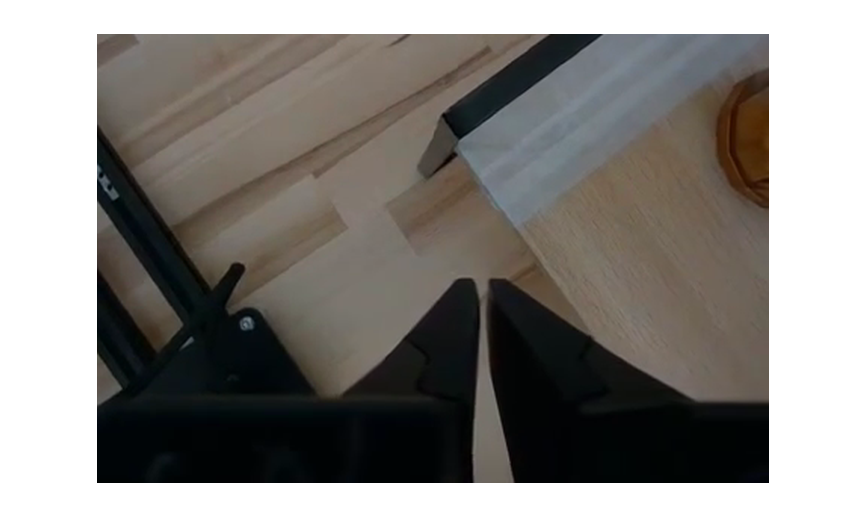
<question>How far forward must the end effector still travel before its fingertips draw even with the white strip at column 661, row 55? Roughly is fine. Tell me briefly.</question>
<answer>Close to 126 mm.</answer>
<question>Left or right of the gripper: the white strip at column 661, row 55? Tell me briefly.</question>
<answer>Right, judging by the image.</answer>
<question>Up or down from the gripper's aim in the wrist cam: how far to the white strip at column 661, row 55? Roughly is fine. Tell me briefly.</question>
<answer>Around 50 mm up, I think.</answer>
